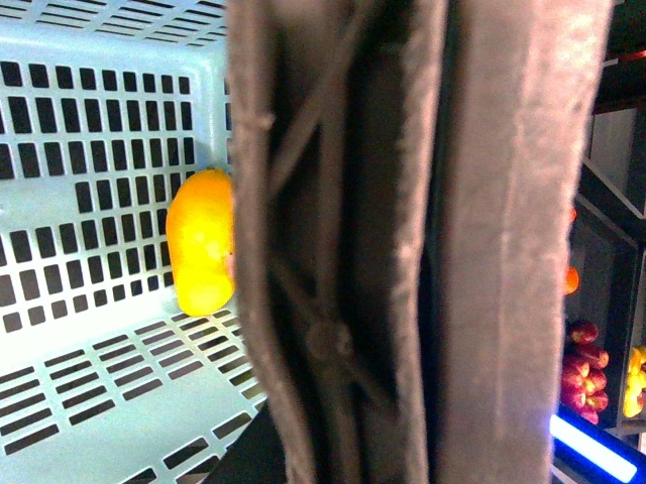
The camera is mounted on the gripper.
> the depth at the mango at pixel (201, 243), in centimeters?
27.9cm.
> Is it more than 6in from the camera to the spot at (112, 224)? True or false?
True.
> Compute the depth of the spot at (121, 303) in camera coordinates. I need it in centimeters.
30.6cm or so.
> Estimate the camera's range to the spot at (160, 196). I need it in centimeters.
Somewhere near 30.8cm.
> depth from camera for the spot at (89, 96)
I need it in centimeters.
Its depth is about 25.8cm.
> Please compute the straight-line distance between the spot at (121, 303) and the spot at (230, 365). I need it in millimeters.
About 101mm.
